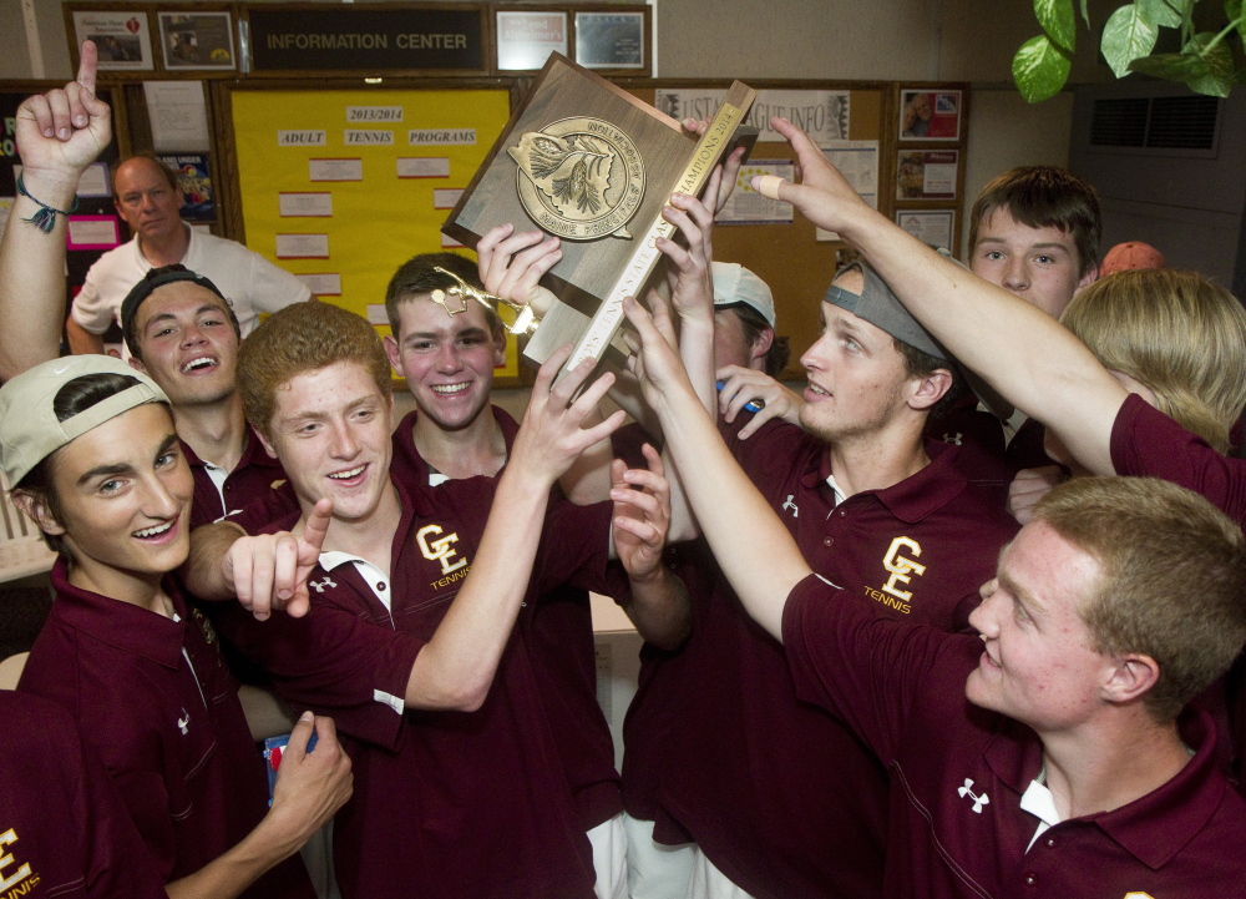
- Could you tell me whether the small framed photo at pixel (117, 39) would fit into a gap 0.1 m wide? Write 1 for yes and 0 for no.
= 0
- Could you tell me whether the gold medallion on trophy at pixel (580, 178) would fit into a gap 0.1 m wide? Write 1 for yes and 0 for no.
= 0
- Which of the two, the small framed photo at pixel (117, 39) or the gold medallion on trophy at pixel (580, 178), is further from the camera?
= small framed photo
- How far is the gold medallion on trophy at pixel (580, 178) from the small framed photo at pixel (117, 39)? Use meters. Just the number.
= 2.69
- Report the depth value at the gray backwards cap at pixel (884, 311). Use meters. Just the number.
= 1.83
